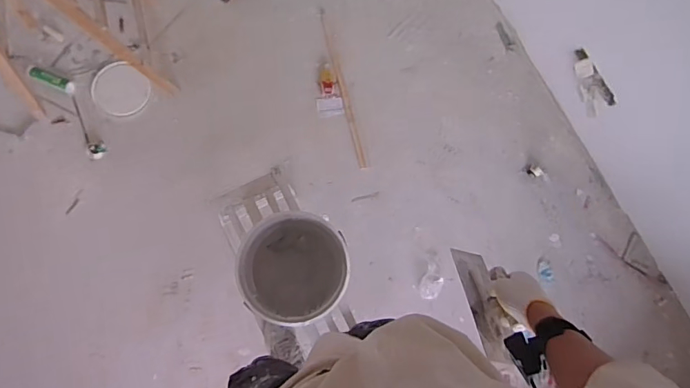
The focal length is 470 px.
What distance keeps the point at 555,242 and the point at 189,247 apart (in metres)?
1.831

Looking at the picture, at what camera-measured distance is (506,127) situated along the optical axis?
8.110 ft

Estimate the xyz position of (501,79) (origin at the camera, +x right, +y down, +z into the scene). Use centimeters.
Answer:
(83.9, -61.4, 250.0)

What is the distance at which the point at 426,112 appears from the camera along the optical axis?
2.495m

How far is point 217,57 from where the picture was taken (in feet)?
8.189

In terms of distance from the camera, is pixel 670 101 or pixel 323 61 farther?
pixel 323 61

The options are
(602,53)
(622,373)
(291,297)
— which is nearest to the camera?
(622,373)

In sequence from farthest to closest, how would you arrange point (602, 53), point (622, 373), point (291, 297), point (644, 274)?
point (644, 274) → point (602, 53) → point (291, 297) → point (622, 373)

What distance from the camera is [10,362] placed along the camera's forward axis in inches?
82.65

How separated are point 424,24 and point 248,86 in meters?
0.999

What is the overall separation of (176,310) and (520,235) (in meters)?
1.724

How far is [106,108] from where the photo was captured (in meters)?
2.387

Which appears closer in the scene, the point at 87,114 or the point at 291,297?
the point at 291,297

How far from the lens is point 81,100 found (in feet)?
7.822

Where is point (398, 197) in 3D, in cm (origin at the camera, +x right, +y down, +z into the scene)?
(27.2, 1.6, 237.7)

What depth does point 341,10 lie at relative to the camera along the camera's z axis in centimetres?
251.9

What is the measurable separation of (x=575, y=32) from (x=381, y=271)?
1443mm

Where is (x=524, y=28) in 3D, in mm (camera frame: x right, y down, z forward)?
(935, -860, 2434)

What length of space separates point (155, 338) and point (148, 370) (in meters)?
0.139

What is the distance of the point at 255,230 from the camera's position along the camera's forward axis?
133.1 centimetres

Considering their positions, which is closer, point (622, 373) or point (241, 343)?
point (622, 373)

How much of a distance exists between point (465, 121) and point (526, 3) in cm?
65.2

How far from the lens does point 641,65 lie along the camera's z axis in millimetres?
1913
